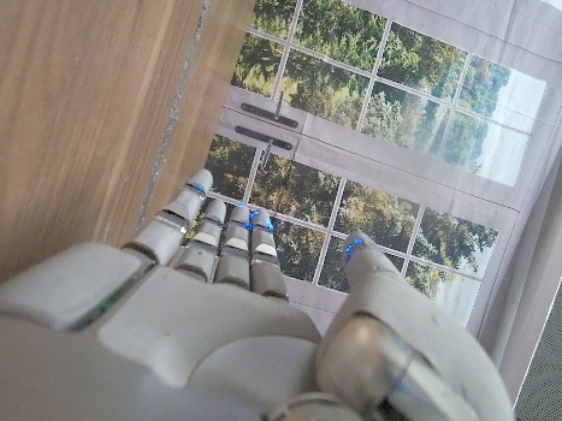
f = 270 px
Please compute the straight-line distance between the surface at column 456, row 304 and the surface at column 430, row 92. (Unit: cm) 44.0 cm
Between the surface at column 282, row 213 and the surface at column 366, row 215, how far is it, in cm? 18.3 cm
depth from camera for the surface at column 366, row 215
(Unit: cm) 58.5 cm
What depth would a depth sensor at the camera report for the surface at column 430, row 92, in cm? 59.0 cm
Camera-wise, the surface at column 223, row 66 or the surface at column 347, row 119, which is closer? The surface at column 223, row 66
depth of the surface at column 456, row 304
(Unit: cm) 61.3 cm
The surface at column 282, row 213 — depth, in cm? 56.2 cm
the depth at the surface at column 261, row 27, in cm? 55.2 cm
